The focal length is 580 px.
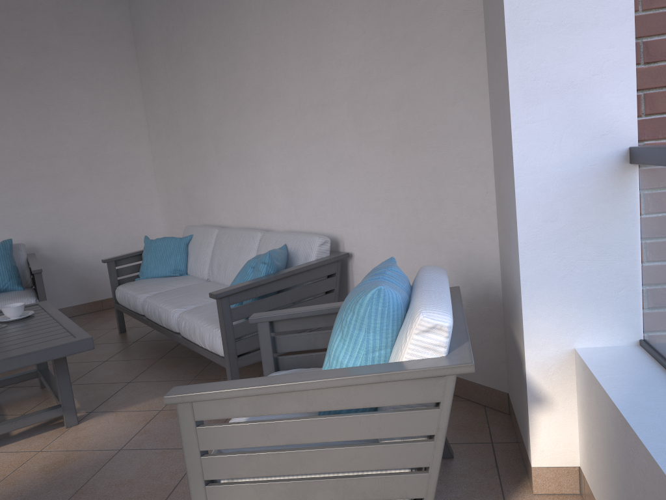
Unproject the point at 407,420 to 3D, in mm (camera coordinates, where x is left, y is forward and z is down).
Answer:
(-184, 1422, 421)

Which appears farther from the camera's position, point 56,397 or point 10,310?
point 10,310

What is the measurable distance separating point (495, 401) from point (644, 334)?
916mm

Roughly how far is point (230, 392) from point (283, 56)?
246 cm

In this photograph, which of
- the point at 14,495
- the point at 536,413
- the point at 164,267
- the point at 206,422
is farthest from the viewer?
the point at 164,267

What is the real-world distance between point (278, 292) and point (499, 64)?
187 cm

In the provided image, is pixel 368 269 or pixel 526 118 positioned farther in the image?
pixel 368 269

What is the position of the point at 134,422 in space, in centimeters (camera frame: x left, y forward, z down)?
(97, 283, 85)

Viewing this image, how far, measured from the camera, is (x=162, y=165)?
17.9 ft

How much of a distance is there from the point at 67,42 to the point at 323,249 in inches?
141

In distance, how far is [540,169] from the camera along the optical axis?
1.73 metres

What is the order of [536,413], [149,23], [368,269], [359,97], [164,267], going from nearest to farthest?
[536,413] → [359,97] → [368,269] → [164,267] → [149,23]

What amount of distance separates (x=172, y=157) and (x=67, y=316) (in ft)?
5.74

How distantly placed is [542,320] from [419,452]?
0.64 metres

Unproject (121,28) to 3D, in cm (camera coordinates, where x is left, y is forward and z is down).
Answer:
(198, 541, -207)

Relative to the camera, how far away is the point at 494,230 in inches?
93.3

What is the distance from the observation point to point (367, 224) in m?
3.05

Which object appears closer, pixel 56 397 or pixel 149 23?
pixel 56 397

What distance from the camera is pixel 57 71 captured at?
16.8 feet

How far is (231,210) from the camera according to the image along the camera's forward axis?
4391mm

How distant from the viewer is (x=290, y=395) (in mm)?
1464

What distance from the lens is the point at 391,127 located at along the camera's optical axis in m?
2.77

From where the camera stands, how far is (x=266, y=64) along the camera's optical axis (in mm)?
3593
